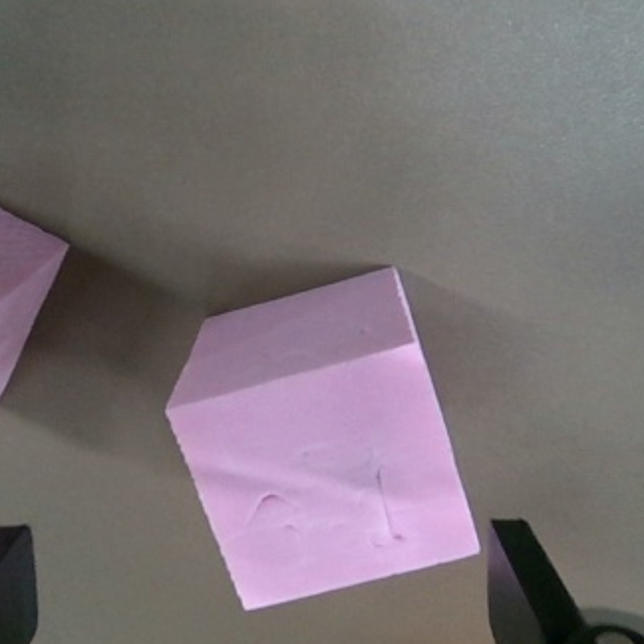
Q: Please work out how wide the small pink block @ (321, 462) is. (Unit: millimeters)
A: 62 mm wide.
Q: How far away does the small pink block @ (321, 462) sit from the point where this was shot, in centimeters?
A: Depth: 18.4 cm.
